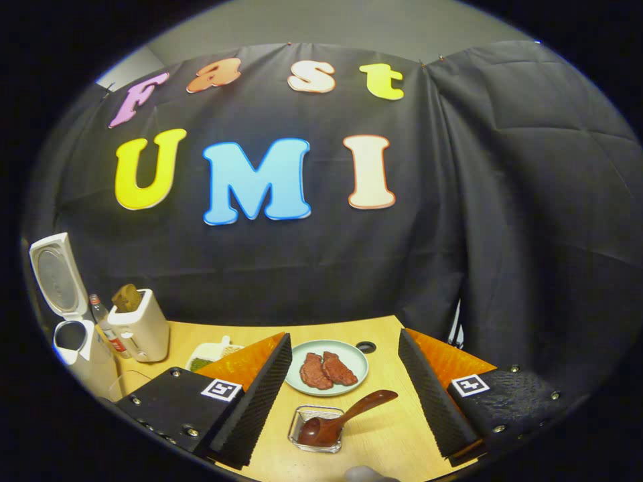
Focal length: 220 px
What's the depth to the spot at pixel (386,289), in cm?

About 71.1 centimeters.

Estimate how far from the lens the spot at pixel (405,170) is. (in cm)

About 69.0 centimeters.

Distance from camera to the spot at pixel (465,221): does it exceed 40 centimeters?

Yes.

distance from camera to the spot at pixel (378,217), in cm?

About 69.1 centimeters.

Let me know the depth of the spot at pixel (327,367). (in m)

About 0.386 meters.

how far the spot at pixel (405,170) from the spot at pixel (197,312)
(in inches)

About 36.7 inches.

